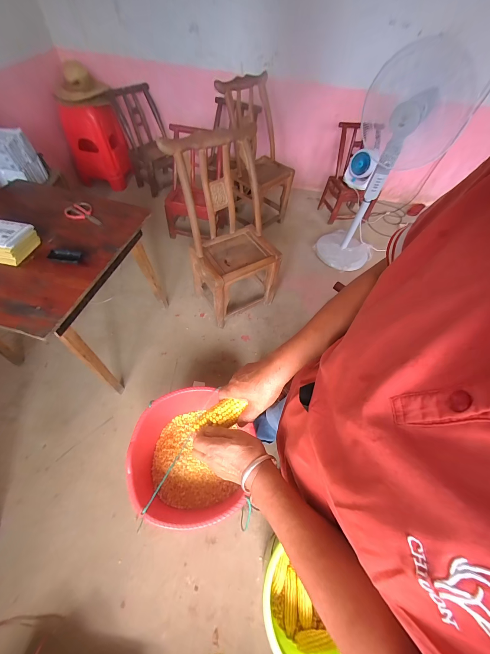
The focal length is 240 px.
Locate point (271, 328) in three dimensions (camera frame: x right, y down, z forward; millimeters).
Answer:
(174, 8, 1577)

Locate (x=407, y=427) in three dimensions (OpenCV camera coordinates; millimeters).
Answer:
(113, 70, 169)

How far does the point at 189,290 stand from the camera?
1.680 metres

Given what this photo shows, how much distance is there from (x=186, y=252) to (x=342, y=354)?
171.4 cm

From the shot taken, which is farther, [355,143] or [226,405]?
[355,143]

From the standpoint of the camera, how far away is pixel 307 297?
5.549ft

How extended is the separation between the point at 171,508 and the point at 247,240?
130.2 centimetres

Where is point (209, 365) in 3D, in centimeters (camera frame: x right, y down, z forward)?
(-20.2, 22.0, 140.7)

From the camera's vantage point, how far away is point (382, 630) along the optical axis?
20.1cm

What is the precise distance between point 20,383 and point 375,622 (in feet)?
5.642

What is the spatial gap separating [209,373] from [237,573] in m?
0.840

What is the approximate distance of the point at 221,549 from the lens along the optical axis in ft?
3.201

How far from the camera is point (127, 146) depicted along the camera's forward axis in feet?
6.581

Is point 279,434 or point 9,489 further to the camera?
point 9,489

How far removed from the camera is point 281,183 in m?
1.809

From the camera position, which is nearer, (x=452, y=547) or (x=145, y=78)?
(x=452, y=547)

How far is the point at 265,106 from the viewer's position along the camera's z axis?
156.7 cm

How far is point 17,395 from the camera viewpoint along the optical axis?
50.44 inches

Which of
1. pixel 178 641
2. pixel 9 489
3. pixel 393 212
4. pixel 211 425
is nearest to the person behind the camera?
pixel 211 425

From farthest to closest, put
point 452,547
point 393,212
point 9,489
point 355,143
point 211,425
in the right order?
1. point 393,212
2. point 355,143
3. point 9,489
4. point 211,425
5. point 452,547

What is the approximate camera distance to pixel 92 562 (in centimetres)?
94.2

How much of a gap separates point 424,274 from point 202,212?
5.700ft

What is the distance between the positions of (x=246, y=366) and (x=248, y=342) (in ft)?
3.408
